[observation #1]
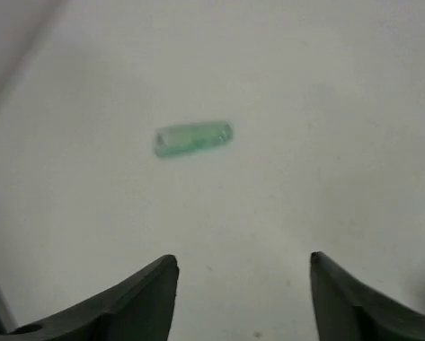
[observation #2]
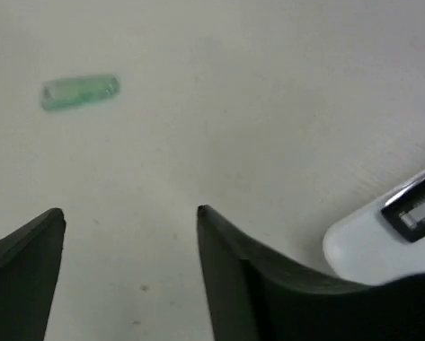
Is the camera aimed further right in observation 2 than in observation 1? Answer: yes
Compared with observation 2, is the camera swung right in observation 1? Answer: no
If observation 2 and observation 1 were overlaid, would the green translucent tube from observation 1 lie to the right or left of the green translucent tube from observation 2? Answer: right
